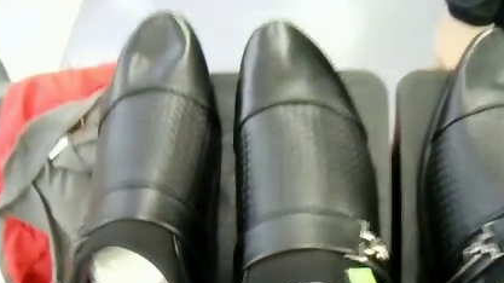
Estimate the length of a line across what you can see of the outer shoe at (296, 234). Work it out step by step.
Physical size ~ 6.7 cm
Endpoints: (239, 234), (375, 234)
Size in pixels = 375 - 239 = 136 px
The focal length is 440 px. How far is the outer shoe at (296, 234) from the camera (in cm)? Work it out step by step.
Distance = focal length * physical size / size in pixels = 440 * 6.7 / 136 = 21.7 cm
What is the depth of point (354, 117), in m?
0.24
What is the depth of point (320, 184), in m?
0.21
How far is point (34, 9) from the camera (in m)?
1.93
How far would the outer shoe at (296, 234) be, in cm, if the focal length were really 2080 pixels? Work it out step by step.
Distance = focal length * physical size / size in pixels = 2080 * 6.7 / 136 = 102.5 cm
